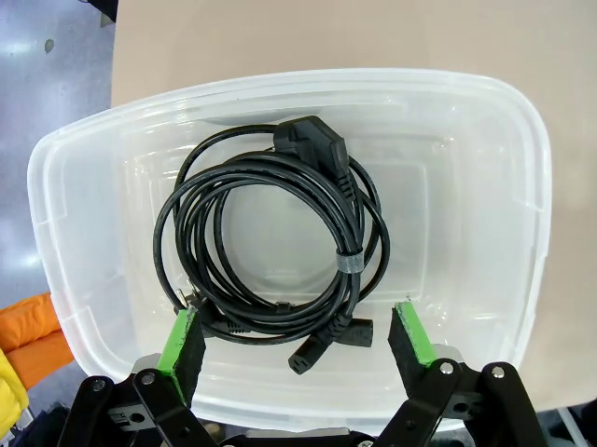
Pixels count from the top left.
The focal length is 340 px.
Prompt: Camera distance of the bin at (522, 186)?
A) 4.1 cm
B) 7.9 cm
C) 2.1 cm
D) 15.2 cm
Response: D) 15.2 cm

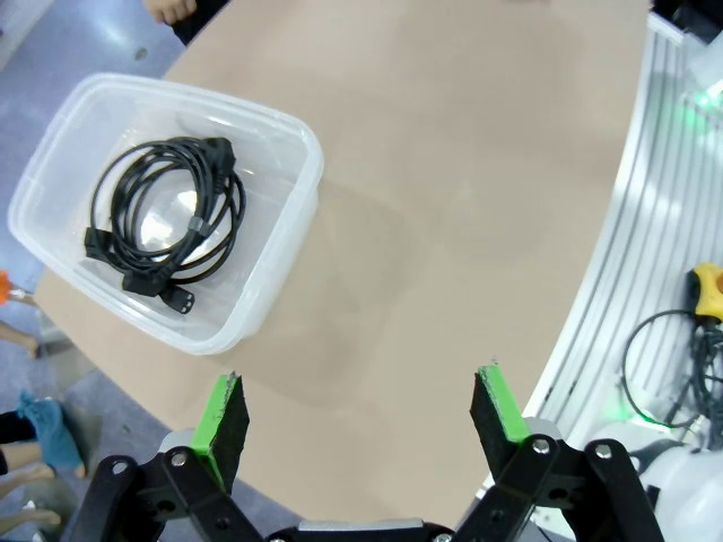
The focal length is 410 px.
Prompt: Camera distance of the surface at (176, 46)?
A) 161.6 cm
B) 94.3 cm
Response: A) 161.6 cm

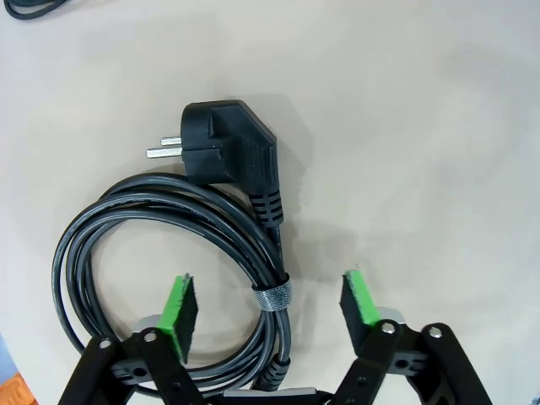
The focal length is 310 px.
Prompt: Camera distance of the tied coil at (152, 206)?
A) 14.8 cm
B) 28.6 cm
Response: A) 14.8 cm

